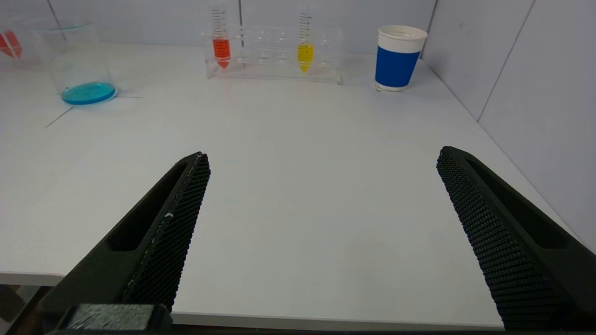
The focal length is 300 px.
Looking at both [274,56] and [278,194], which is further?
[274,56]

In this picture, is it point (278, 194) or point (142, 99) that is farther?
point (142, 99)

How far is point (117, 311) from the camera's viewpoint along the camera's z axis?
2.39 inches

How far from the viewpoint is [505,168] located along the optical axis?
358mm

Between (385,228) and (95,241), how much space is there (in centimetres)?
25.2

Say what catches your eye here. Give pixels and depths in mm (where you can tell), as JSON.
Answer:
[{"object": "beaker", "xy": [82, 64]}, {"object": "red tube", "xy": [221, 44], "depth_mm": 515}, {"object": "yellow tube", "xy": [304, 47], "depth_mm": 512}, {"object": "cup", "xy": [398, 57], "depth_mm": 476}]

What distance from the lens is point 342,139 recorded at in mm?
394

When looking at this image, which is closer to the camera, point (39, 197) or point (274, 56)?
point (39, 197)

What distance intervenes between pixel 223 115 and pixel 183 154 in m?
0.10

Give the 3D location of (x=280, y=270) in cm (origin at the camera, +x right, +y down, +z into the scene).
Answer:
(-1.6, 7.8, 23.9)

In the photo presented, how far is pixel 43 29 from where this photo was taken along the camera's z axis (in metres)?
0.37

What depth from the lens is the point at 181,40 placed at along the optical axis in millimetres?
667

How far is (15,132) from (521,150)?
24.40 inches

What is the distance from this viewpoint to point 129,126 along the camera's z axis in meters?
0.40

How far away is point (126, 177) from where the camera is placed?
1.043 feet

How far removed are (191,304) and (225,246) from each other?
53 millimetres

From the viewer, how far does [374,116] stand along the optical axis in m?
0.45

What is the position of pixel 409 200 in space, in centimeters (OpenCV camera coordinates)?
(11.2, 2.9, 30.9)
